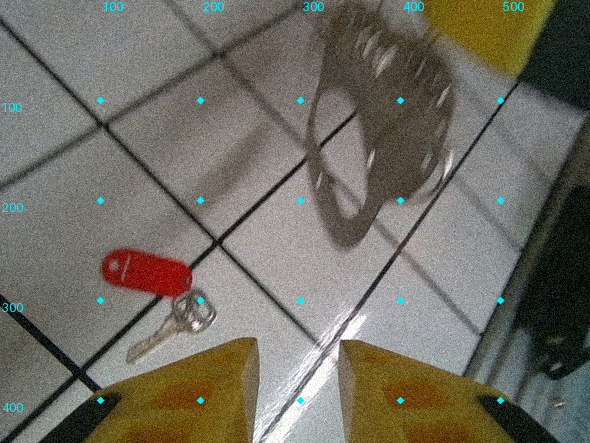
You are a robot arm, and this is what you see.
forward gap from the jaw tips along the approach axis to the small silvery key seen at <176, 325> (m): 0.09
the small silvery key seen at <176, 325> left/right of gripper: left
